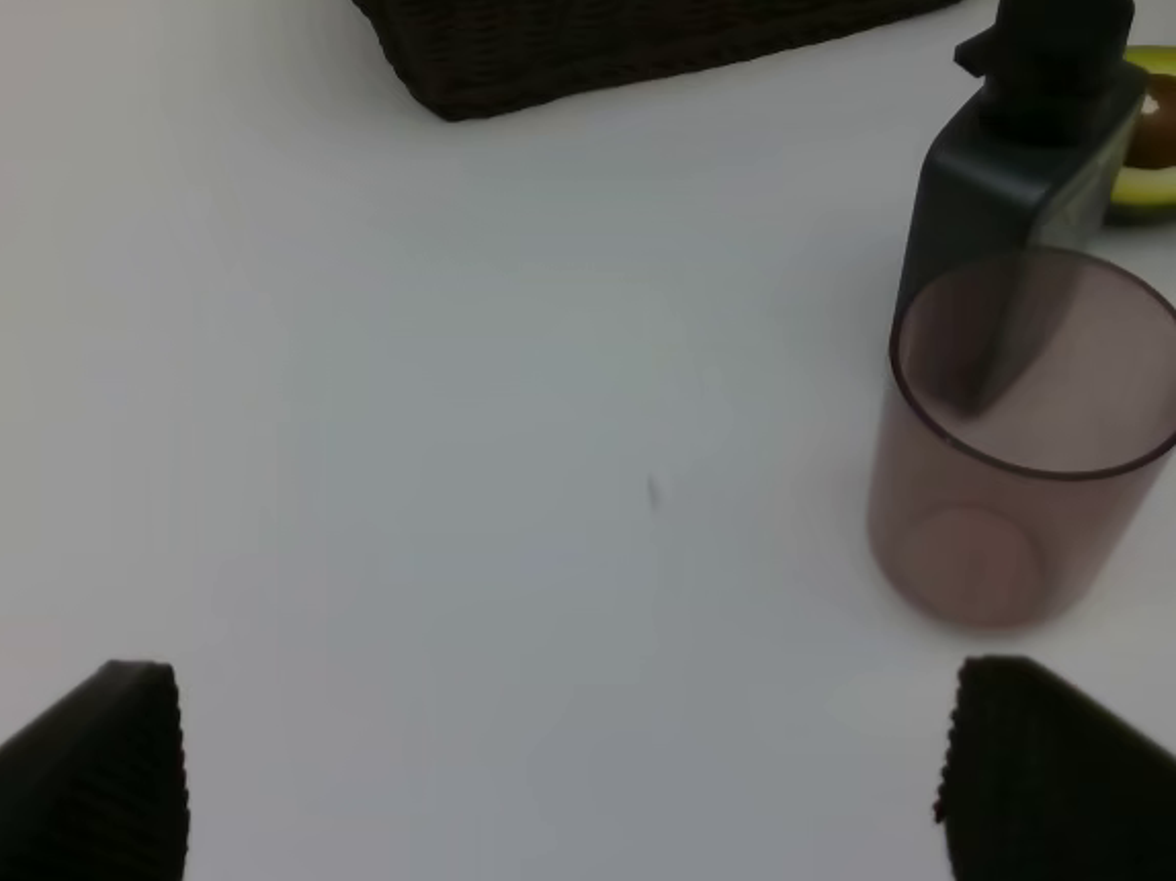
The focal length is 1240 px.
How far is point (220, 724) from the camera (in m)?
0.363
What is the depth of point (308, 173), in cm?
49.4
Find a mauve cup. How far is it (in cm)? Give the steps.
Pixel: (1027, 429)
Opposite edges: (1001, 625), (1051, 251)
Apparent size = √((1051 − 1001)² + (625 − 251)²) = 377 px
Physical size ≈ 10.5 cm
Depth = focal length × physical size ÷ apparent size = 1240 × 10.5 ÷ 377 = 34.5 cm
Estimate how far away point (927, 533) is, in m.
0.330
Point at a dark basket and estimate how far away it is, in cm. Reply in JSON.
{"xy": [505, 5], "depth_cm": 46.3}
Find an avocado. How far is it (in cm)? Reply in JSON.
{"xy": [1146, 183], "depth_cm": 41.9}
